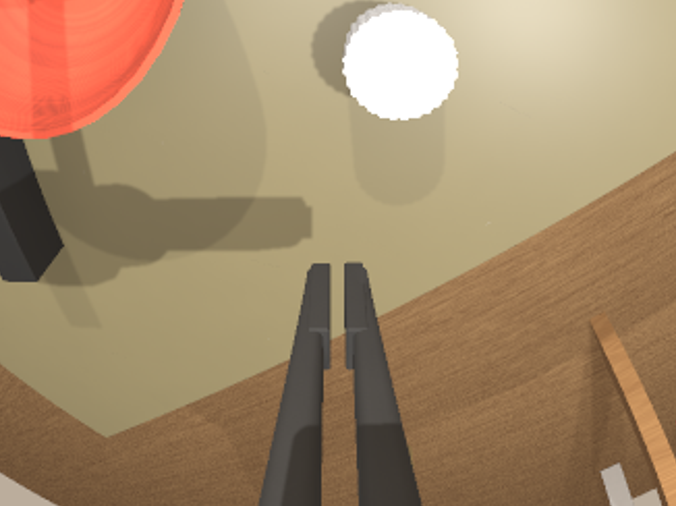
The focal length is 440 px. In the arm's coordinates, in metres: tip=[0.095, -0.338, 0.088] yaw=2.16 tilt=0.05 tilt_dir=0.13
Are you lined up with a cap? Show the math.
Cap: pixel (399, 61)
Spot straight below the gripper: (339, 206)
Offset right in the picture: about 0.022 m
Offset up in the picture: about 0.080 m
Picture right, in the arm's axes = (cos(yaw), sin(yaw)) = (cos(2.16), sin(2.16)) = (-0.556, 0.831)
Picture up, in the arm's axes = (-sin(yaw), cos(yaw)) = (-0.831, -0.556)
Move = offset right * picture right + offset up * picture up = 0.022 * (-0.556, 0.831) + 0.080 * (-0.831, -0.556) = (-0.079, -0.026) m
Target = tip + move = (0.095, -0.338) + (-0.079, -0.026) = (0.016, -0.364) m
Length of the move = sqrt((-0.079)^2 + (-0.026)^2) = 0.083 m
Lined up (within 0.02 m)? 0.083 >= 0.02, so no
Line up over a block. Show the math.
Block: pixel (5, 204)
Spot straight below the gripper: (339, 206)
Offset right in the picture: about -0.171 m
Offset up in the picture: about 0.025 m
Picture right, in the arm's axes = (cos(yaw), sin(yaw)) = (cos(2.16), sin(2.16)) = (-0.556, 0.831)
Picture up, in the arm's axes = (-sin(yaw), cos(yaw)) = (-0.831, -0.556)
Move = offset right * picture right + offset up * picture up = -0.171 * (-0.556, 0.831) + 0.025 * (-0.831, -0.556) = (0.074, -0.156) m
Target = tip + move = (0.095, -0.338) + (0.074, -0.156) = (0.169, -0.494) m
Length of the move = sqrt(0.074^2 + (-0.156)^2) = 0.173 m
Already lined up (within 0.02 m)? 0.173 >= 0.02, so no
